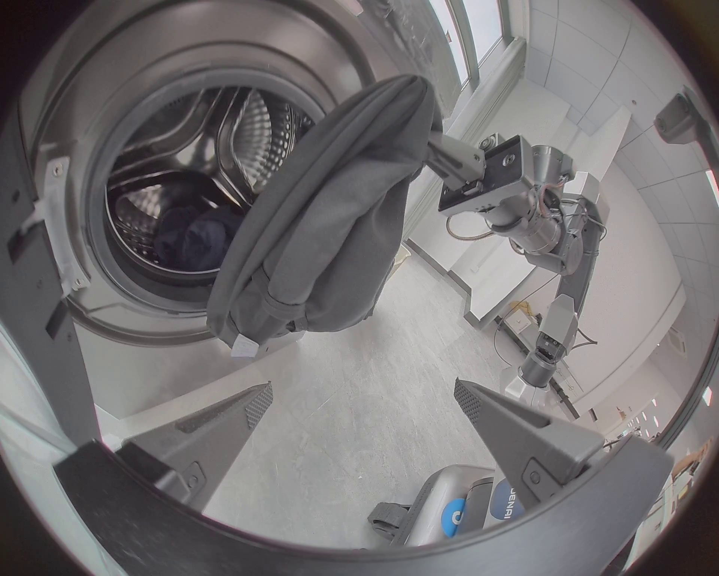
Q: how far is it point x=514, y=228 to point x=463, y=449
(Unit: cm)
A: 93.3
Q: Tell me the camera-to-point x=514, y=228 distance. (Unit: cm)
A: 15.7
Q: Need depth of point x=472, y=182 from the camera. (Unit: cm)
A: 14.2
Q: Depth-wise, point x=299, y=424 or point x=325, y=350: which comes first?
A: point x=299, y=424
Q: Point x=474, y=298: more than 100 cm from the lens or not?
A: yes
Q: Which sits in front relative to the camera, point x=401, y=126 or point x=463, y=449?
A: point x=401, y=126
